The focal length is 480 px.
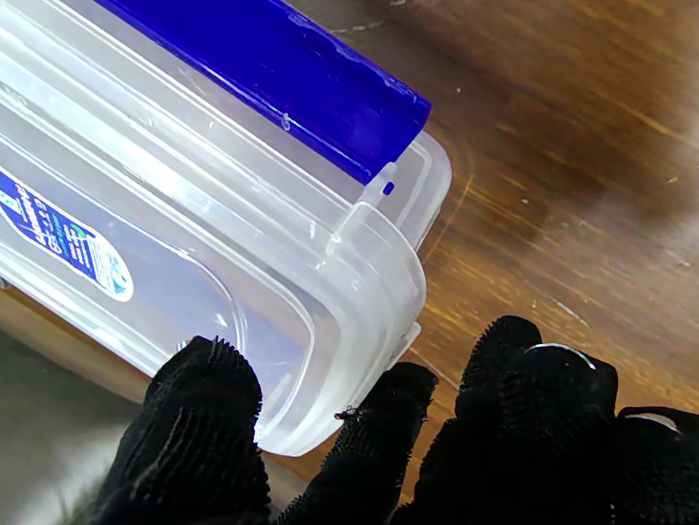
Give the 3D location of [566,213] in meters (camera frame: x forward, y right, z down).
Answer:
(0.141, 0.066, -0.015)

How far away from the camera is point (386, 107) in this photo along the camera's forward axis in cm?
11.3

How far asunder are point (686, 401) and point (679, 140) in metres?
0.103

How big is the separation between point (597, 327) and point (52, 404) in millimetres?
499

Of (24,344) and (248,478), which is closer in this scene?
(248,478)

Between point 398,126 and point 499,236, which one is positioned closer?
point 398,126

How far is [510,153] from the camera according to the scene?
13.9 cm

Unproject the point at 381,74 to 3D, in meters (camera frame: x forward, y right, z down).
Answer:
(0.116, 0.008, -0.044)

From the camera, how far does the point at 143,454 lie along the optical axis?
91 millimetres

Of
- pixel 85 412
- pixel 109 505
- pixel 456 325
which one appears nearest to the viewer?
pixel 109 505

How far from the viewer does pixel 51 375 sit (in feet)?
1.630

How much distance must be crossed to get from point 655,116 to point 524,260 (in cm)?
6.1

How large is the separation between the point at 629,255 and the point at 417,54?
3.37 inches

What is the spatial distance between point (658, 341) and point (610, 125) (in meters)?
0.079

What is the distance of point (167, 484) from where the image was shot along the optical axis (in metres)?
0.086

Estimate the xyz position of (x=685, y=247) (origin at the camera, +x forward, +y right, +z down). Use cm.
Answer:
(12.8, 9.5, -0.4)

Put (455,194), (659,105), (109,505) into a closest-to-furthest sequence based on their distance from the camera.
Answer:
(109,505), (659,105), (455,194)

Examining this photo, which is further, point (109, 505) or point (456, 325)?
point (456, 325)

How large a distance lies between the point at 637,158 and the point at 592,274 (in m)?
0.043

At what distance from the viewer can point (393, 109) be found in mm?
113

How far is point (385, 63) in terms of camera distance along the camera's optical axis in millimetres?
142

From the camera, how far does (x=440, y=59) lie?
0.436ft

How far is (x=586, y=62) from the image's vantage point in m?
0.114
